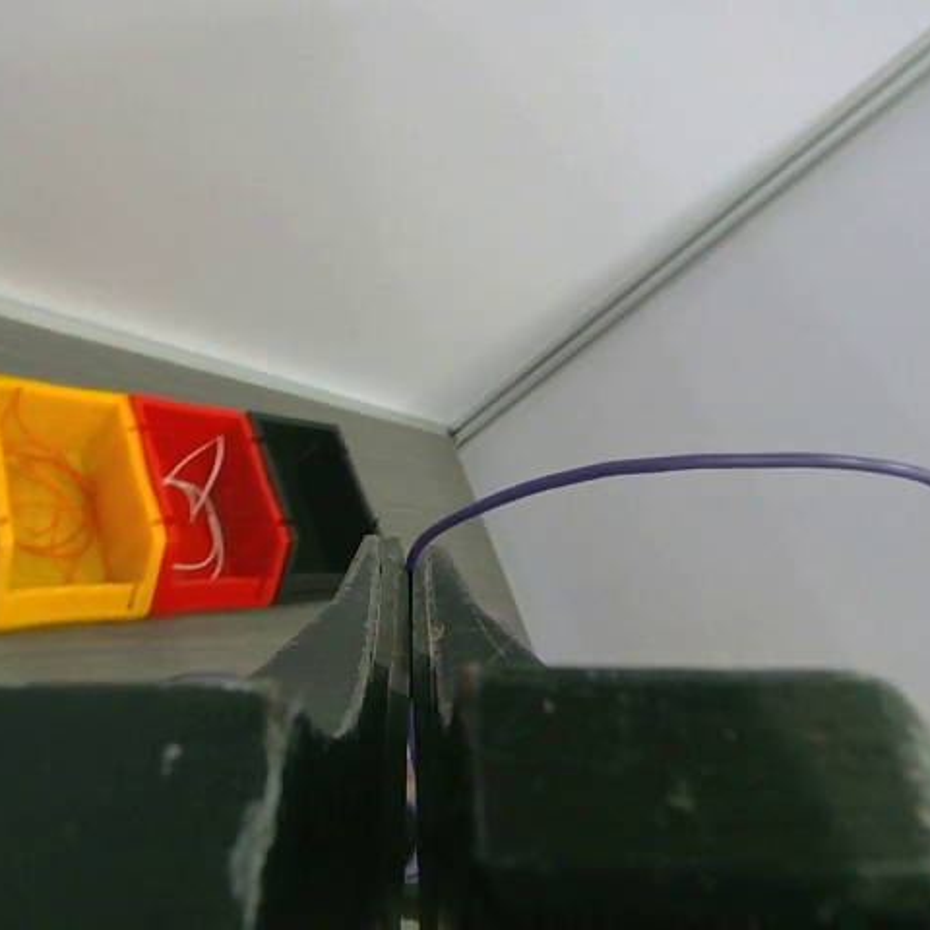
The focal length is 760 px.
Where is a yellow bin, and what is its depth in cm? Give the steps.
Location: (62, 512)
Endpoints: (44, 384), (66, 623)
Apparent size = √((66 - 44)² + (623 - 384)²) = 240 px
True size ≈ 18.3 cm
Depth = focal length × true size / apparent size = 760 × 18.3 / 240 = 58.0 cm
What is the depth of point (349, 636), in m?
0.09
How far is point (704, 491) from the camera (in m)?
0.91
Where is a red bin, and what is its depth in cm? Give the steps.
Location: (225, 547)
Endpoints: (203, 406), (224, 608)
Apparent size = √((224 - 203)² + (608 - 406)²) = 203 px
True size ≈ 18.1 cm
Depth = focal length × true size / apparent size = 760 × 18.1 / 203 = 67.8 cm
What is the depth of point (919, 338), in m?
0.78
